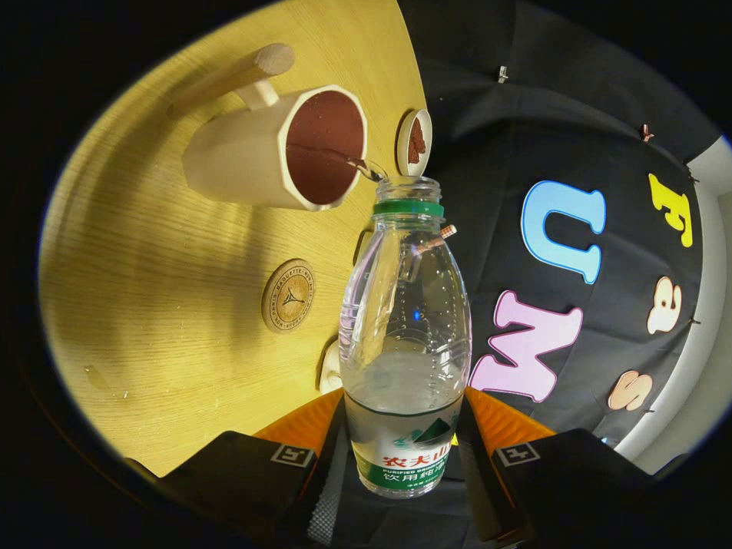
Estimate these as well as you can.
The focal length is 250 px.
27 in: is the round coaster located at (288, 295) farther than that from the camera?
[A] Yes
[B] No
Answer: B
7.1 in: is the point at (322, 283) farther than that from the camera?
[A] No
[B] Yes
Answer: B
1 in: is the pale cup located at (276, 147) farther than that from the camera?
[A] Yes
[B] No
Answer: A
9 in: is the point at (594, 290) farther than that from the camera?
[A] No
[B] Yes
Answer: B
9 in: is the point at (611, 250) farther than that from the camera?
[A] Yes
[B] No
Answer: A
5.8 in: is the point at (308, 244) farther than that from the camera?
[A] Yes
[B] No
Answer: A
